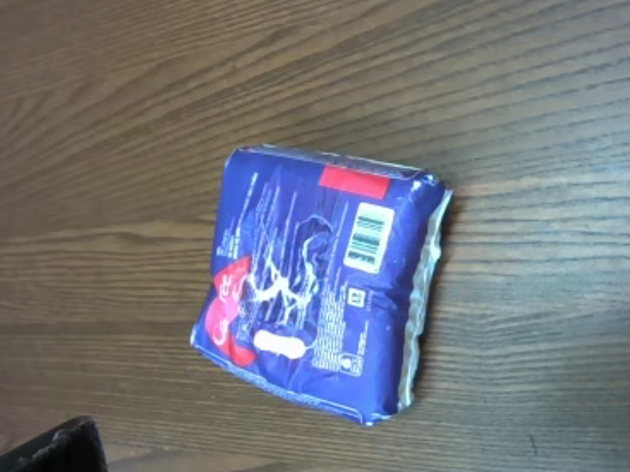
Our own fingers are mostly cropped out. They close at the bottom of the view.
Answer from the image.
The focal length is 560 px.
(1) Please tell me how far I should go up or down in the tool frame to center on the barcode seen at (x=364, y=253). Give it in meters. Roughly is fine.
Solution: down by 0.05
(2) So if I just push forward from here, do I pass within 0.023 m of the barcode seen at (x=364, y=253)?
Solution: No.
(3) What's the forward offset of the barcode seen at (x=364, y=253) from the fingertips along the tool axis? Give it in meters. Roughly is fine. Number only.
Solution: 0.18
